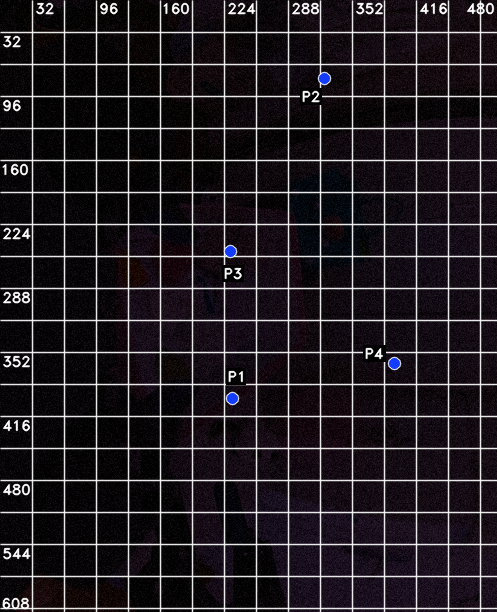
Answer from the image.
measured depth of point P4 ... 1080 mm
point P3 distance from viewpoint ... 372 mm
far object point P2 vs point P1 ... Point P2
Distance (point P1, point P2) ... 1238 mm
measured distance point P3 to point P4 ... 971 mm
